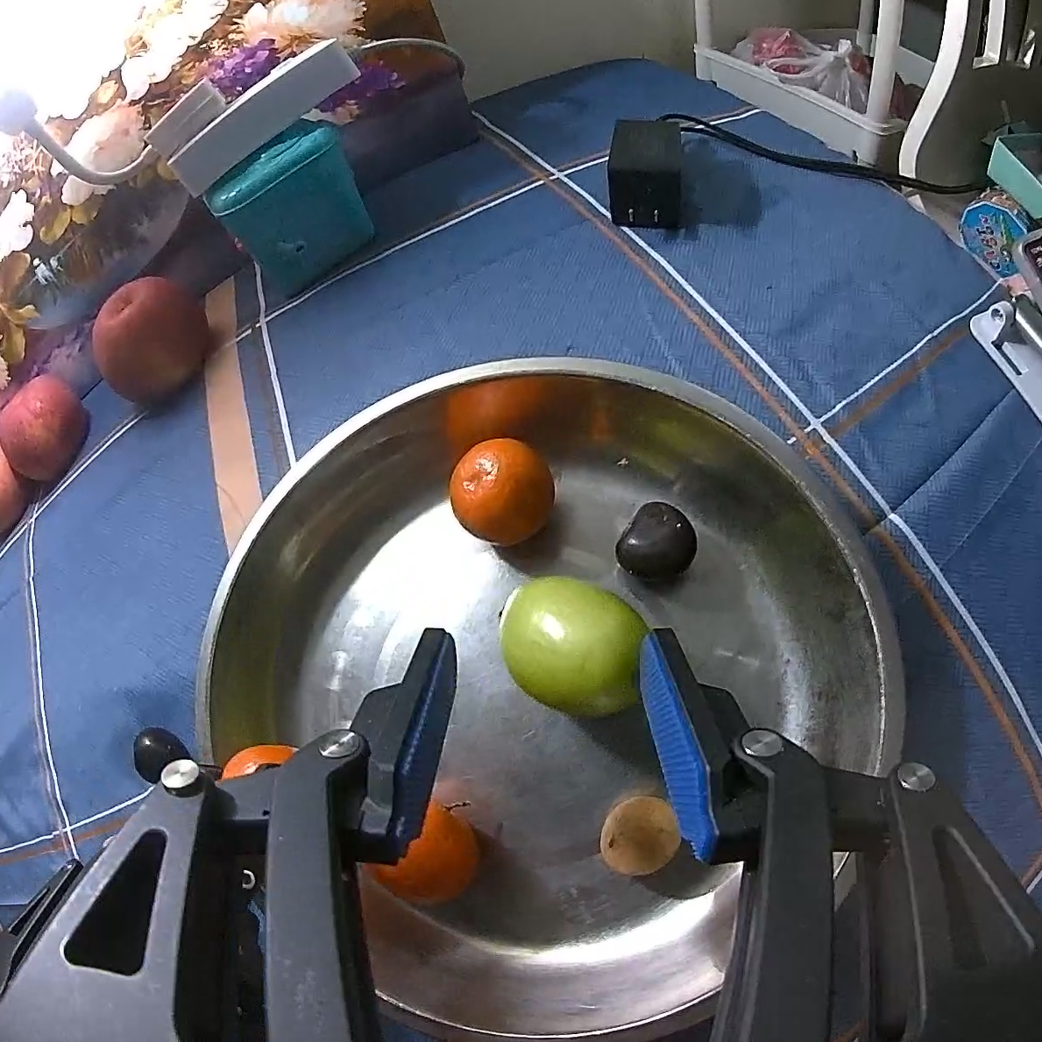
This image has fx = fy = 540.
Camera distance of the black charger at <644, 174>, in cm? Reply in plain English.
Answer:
The z-distance from the camera to the black charger at <644, 174> is 22.8 centimeters.
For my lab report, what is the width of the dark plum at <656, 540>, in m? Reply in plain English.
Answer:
The real-world width of the dark plum at <656, 540> is close to 0.024 meters.
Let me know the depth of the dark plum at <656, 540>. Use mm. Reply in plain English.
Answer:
From the lens, the dark plum at <656, 540> is about 171 millimeters away.
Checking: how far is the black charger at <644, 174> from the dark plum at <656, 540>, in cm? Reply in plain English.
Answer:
The dark plum at <656, 540> lies at a distance from the black charger at <644, 174> of about 18.6 centimeters.
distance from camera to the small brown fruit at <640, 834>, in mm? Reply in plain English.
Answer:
The range from the camera to the small brown fruit at <640, 834> is 134 millimeters.
